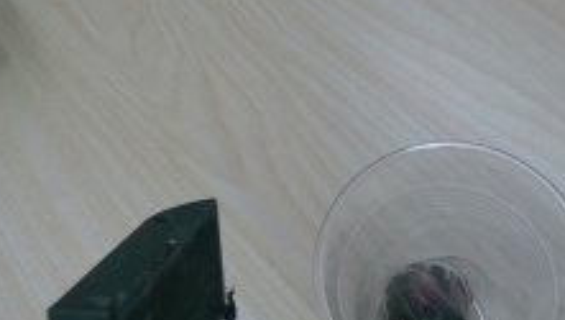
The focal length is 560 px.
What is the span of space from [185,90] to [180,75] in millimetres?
10

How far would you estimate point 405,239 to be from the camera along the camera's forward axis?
171 millimetres

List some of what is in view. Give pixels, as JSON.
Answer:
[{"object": "clear plastic cup", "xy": [453, 270]}]

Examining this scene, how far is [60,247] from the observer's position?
0.27 metres

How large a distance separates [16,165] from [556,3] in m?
0.28

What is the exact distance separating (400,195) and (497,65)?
141 millimetres

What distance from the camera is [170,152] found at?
0.28 m

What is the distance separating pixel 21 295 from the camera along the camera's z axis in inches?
10.21

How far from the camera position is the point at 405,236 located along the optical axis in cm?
17.0

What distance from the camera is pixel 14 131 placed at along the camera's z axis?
0.990 feet

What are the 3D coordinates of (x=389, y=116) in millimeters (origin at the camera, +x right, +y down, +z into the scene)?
(52, -21, 263)

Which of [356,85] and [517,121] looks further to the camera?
[356,85]

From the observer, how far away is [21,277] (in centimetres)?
26.3

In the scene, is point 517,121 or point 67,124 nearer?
point 517,121

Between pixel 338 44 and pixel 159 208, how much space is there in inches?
4.69

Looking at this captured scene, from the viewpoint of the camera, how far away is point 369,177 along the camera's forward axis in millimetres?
151

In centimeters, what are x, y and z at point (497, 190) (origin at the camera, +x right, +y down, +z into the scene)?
(6.1, 0.9, 15.2)

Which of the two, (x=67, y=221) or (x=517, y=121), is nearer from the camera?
(x=517, y=121)
